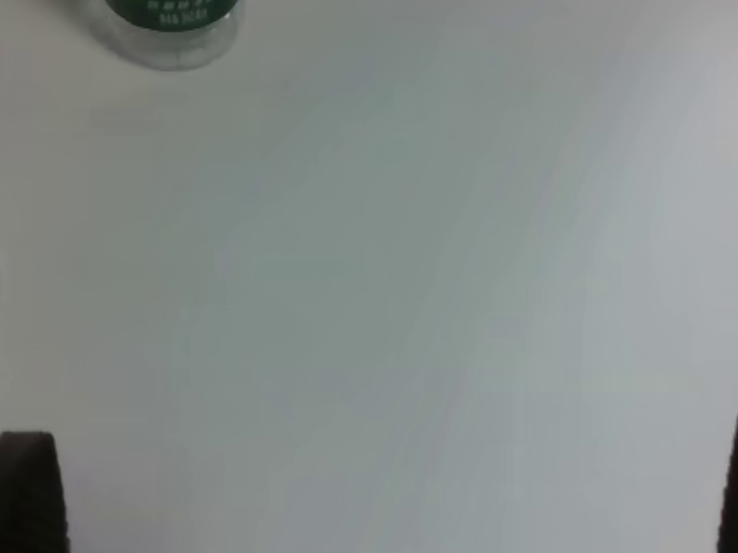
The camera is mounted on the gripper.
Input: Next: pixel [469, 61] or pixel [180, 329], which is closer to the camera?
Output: pixel [180, 329]
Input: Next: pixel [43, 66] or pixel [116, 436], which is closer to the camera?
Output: pixel [116, 436]
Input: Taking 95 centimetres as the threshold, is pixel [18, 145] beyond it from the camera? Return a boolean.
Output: false
